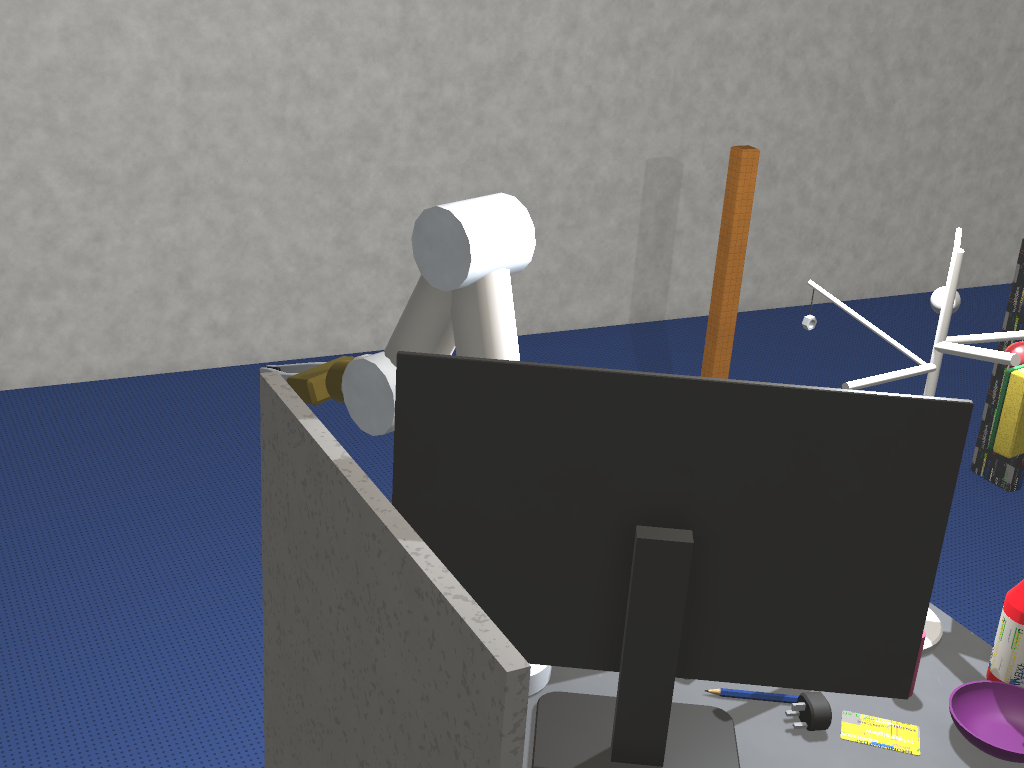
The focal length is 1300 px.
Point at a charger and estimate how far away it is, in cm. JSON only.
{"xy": [811, 711], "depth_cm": 143.5}
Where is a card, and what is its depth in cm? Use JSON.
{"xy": [880, 733], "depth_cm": 145.4}
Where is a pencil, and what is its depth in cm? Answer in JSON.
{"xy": [754, 695], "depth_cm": 149.3}
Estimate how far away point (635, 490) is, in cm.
127.0
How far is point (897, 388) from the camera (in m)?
4.322
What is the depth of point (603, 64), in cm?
428.4
